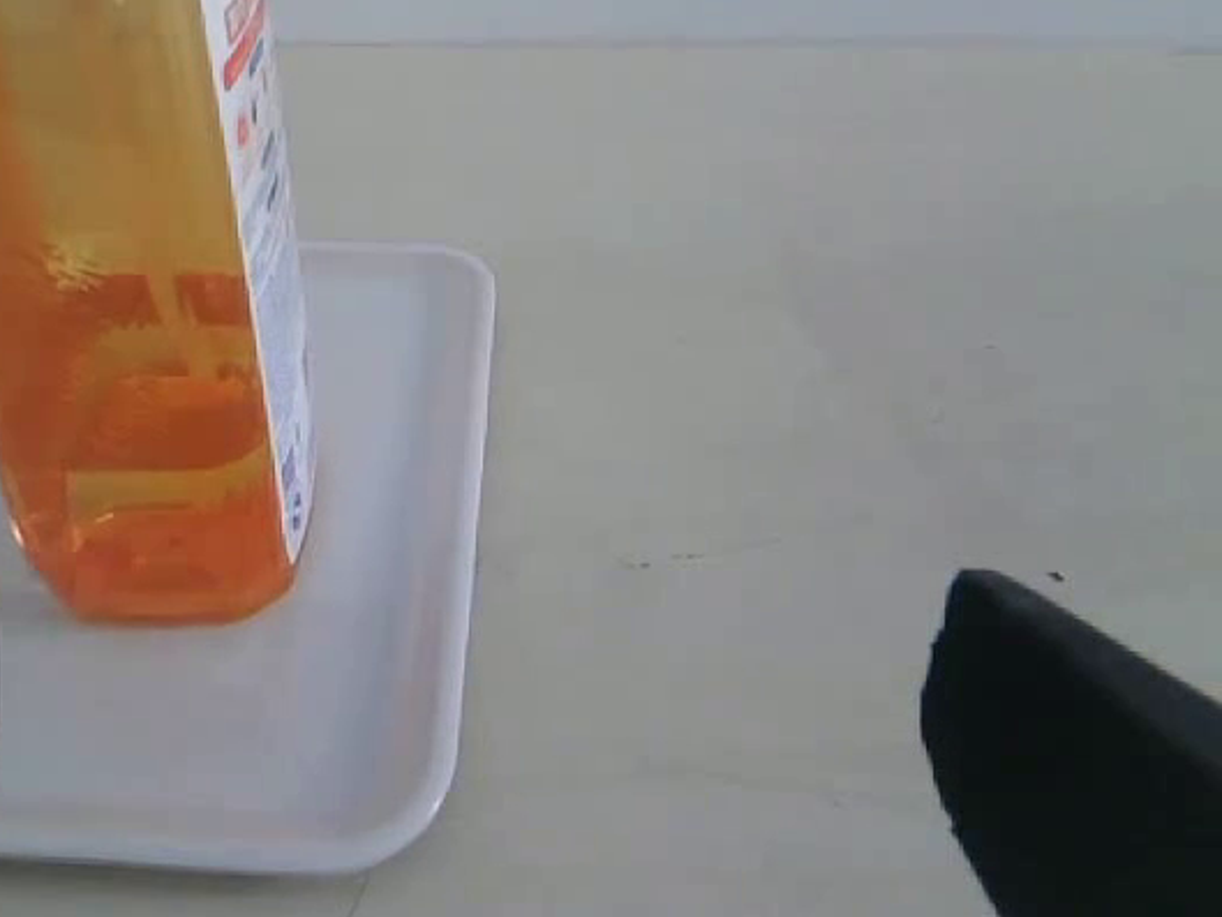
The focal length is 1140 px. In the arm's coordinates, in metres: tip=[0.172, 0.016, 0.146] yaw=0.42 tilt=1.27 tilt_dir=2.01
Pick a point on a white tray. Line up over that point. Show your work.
White tray: pixel (370, 689)
Going straight down, the gripper lands: below the picture
Error right in the picture ≈ -0.033 m
Error up in the picture ≈ 0.110 m
Picture right, in the arm's axes = (cos(yaw), sin(yaw)) = (cos(0.42), sin(0.42)) = (0.913, 0.408)
Picture up, in the arm's axes = (-sin(yaw), cos(yaw)) = (-0.408, 0.913)
Move = error right × picture right + error up × picture up = -0.033 × (0.913, 0.408) + 0.110 × (-0.408, 0.913) = (-0.075, 0.087) m
Target = tip + move = (0.172, 0.016) + (-0.075, 0.087) = (0.097, 0.103) m
Distance to move = √((-0.075)² + 0.087²) = 0.115 m
Already lined up (within 0.02 m)? 0.115 ≥ 0.02, so no
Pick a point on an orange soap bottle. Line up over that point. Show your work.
Orange soap bottle: pixel (93, 225)
Going straight down, the gripper lands: below the picture
Error right in the picture ≈ -0.083 m
Error up in the picture ≈ 0.137 m
Picture right, in the arm's axes = (cos(yaw), sin(yaw)) = (cos(0.42), sin(0.42)) = (0.913, 0.408)
Picture up, in the arm's axes = (-sin(yaw), cos(yaw)) = (-0.408, 0.913)
Move = error right × picture right + error up × picture up = -0.083 × (0.913, 0.408) + 0.137 × (-0.408, 0.913) = (-0.132, 0.091) m
Target = tip + move = (0.172, 0.016) + (-0.132, 0.091) = (0.040, 0.107) m
Distance to move = √((-0.132)² + 0.091²) = 0.160 m
Already lined up (within 0.02 m)? 0.160 ≥ 0.02, so no
